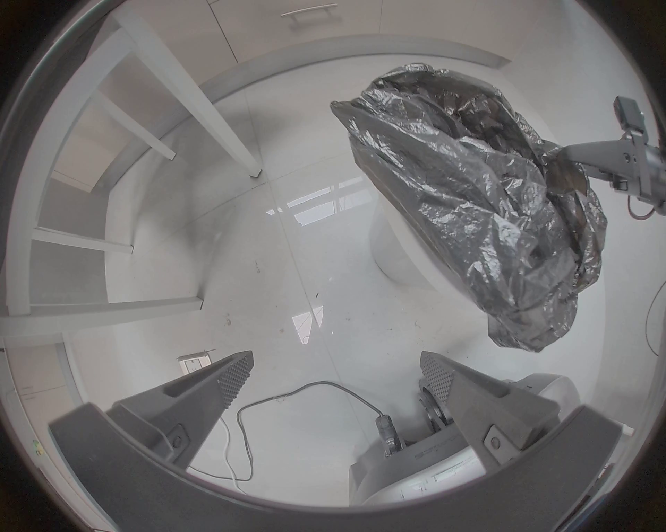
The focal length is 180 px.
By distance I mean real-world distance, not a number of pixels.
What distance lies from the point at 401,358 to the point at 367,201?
0.328m

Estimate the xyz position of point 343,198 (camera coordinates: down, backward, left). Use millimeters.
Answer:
(-143, -360, -23)

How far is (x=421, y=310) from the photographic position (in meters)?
0.329

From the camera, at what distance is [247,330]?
343 mm

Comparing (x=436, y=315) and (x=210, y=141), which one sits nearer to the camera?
(x=436, y=315)

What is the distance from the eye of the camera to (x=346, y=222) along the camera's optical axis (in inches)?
13.96

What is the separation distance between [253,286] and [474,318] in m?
0.480

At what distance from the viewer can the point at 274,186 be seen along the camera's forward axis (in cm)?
37.2

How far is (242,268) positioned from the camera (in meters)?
0.358

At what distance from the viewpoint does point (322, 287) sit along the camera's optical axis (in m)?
0.344

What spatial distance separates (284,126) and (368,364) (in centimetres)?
59.9

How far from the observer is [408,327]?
0.327 meters

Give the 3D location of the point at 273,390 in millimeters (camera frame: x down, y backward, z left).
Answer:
(265, -327, 127)

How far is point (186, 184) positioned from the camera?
1.285 ft

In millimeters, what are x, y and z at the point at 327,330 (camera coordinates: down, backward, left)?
(123, -334, 9)

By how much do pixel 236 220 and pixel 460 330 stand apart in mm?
547

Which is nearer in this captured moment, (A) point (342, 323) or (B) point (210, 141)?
(A) point (342, 323)

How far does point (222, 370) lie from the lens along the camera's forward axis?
66 mm

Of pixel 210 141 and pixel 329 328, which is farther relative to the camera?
pixel 210 141

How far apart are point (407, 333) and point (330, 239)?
23.9cm

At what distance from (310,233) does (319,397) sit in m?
0.341
